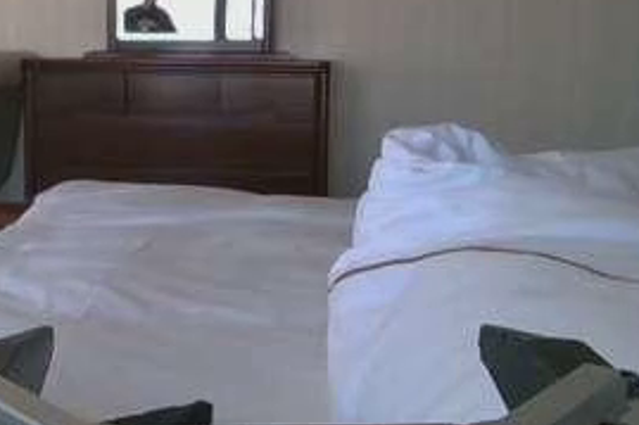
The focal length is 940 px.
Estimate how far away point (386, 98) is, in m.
3.828
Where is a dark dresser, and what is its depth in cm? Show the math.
Pixel: (195, 119)
Opposite edges: (24, 124), (326, 124)
Span in the image = 326 - 24 = 302 px
Physical span: about 112.9 cm
Depth = focal length * physical span / span in the image = 940 * 112.9 / 302 = 351.4 cm
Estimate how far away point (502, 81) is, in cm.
376.4
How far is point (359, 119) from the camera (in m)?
3.848
